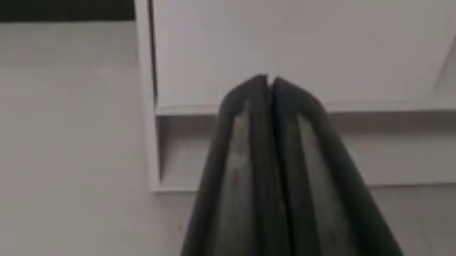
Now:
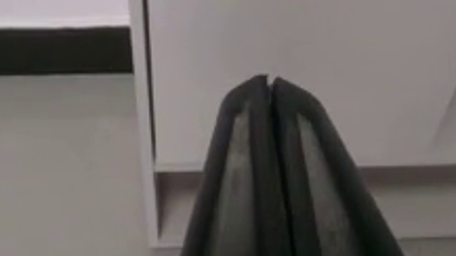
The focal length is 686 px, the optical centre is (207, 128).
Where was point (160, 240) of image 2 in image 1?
[162, 184]
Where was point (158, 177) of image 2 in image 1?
[160, 120]
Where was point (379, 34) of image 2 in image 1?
out of view
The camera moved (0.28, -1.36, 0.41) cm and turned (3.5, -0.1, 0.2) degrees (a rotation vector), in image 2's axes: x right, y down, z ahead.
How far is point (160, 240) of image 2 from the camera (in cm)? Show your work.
Same point in image 1: (162, 184)
Lens distortion: small
Without the rotation = (162, 184) rotated by (-3.5, 0.1, -0.2) degrees = (163, 227)
Parallax in y = 227 - 240 = -13 px
Pixels from centre = 227 - 128 = 99 px
Depth = (focal length * move down - pixels from centre * move ahead) / parallax = (686 * (-1.36) - 99 * 0.41) / (-13) = (-932.96 - 40.59) / (-13) = -973.55 / (-13) = 74.9 cm
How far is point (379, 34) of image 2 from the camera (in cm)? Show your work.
Same point in image 1: out of view, so can't triangulate
Depth by eye ~ 54.8 cm
